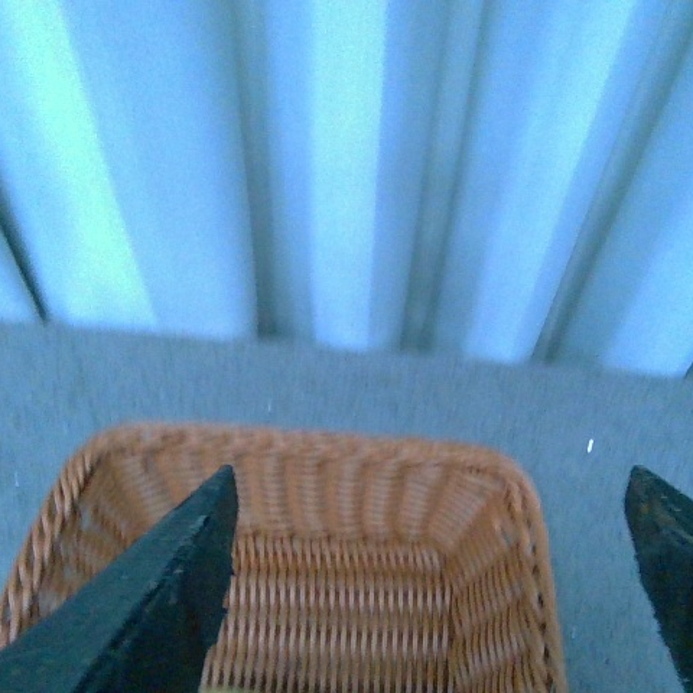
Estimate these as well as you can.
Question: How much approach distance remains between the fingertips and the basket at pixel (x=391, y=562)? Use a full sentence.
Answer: Looking down the gripper's axis, the fingertips are behind the basket by 144 mm.

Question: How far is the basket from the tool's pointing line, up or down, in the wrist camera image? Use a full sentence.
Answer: In the gripper's frame, the basket sits relative to its pointing line, up or down, at 192 mm down.

